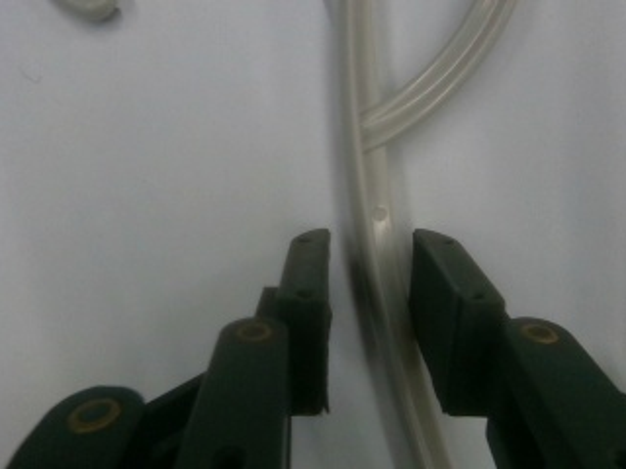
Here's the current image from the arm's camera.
Point (153, 45) — depth? Measure in inches. Roughly is fine.
It's 5 inches away.
Point (482, 104) — depth? Measure in inches. Roughly is fine.
It's 4 inches away.
Point (374, 376) — depth? Measure in inches. Roughly is fine.
It's 4 inches away.
Point (265, 83) — depth? Measure in inches. Roughly is fine.
It's 4 inches away.
Point (358, 341) — depth? Measure in inches. Roughly is fine.
It's 4 inches away.
